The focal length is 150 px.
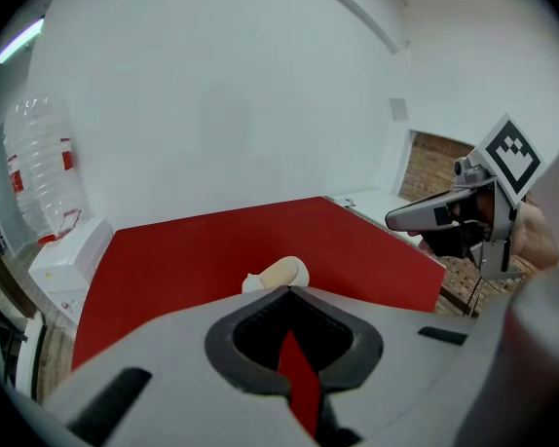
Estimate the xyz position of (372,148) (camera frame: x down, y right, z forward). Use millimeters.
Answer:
(-631, 782, 1017)

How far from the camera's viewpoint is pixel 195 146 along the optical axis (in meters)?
0.481

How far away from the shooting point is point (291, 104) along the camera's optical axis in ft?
1.875

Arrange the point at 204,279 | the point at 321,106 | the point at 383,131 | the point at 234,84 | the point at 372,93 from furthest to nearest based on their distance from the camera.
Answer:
the point at 383,131 → the point at 372,93 → the point at 321,106 → the point at 234,84 → the point at 204,279

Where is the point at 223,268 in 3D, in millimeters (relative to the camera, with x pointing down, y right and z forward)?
(128, -160, 400)

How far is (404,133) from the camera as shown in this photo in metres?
0.955

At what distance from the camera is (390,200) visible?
3.456 feet

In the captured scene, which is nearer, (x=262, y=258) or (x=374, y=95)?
(x=262, y=258)

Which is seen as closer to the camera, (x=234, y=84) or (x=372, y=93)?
(x=234, y=84)

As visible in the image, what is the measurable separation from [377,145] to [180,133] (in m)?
1.406

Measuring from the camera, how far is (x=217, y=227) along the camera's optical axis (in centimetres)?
55.9

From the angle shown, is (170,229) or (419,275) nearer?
(419,275)

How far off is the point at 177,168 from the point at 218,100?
304 millimetres

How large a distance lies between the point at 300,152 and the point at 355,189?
693mm

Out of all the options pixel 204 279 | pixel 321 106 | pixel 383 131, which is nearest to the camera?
pixel 204 279

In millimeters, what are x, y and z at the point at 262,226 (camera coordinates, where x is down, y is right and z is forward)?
(12, -69, 592)

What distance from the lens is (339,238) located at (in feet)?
1.843

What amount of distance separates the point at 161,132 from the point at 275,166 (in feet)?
1.656

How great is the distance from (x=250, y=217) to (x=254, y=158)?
269 millimetres

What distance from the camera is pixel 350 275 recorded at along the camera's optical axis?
40.2cm

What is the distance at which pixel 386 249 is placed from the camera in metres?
0.511

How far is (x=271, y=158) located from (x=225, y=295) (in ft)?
1.957

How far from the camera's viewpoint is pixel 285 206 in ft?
2.510
